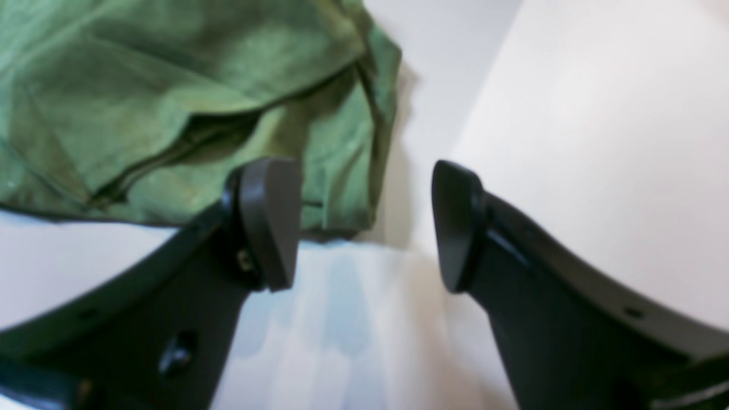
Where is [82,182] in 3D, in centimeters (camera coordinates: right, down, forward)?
(-13.9, -1.1, 15.2)

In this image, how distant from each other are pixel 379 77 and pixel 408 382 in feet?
0.545

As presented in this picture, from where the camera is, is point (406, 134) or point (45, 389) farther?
point (406, 134)

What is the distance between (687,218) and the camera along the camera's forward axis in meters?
0.198

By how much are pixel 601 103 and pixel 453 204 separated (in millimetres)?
176

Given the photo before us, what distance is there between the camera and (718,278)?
19.6 cm

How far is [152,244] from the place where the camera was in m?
0.161

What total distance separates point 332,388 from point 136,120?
0.165 meters

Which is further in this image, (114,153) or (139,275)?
(114,153)

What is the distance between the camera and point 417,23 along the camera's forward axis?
7.47 inches

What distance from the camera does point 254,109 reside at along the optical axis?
0.490 ft

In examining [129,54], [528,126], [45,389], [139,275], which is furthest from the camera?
[528,126]

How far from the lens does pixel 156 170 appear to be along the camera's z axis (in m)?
0.151

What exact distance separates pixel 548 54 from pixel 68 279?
0.300m

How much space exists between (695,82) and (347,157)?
0.252 metres

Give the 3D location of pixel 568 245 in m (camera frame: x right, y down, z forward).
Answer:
(0.121, 0.024, 0.185)

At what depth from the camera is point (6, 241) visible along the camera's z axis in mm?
153

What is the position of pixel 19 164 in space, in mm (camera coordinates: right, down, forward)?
(-166, -20, 147)

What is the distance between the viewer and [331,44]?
0.490 ft

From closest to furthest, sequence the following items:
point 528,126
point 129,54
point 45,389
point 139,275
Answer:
point 45,389 → point 139,275 → point 129,54 → point 528,126

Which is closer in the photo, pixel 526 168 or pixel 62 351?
pixel 62 351

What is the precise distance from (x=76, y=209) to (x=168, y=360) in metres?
0.142

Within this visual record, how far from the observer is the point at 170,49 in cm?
14.3
